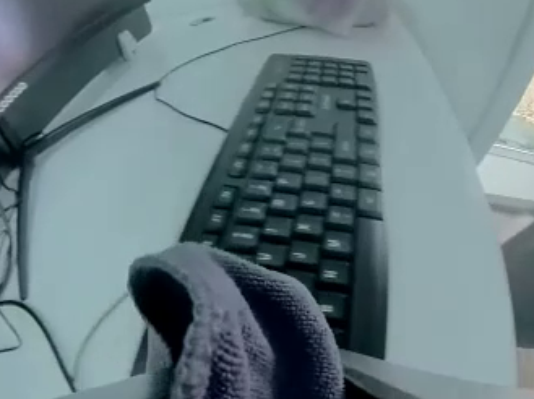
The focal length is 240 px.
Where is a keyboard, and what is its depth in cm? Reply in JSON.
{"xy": [288, 198], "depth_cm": 15.7}
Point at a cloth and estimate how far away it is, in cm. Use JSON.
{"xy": [249, 349], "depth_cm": 7.2}
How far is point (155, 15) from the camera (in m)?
0.607
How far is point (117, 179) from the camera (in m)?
0.215
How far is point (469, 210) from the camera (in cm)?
16.4
